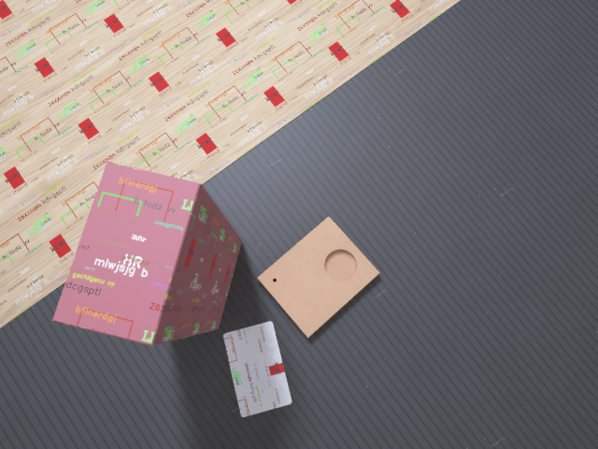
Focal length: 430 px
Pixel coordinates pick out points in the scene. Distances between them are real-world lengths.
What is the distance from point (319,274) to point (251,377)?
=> about 12.7 centimetres
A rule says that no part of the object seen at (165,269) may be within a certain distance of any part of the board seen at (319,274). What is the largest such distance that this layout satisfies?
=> about 2.7 centimetres
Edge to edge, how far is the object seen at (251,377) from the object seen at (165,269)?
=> about 0.8 centimetres
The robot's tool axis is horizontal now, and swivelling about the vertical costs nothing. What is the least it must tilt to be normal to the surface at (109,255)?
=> about 90 degrees
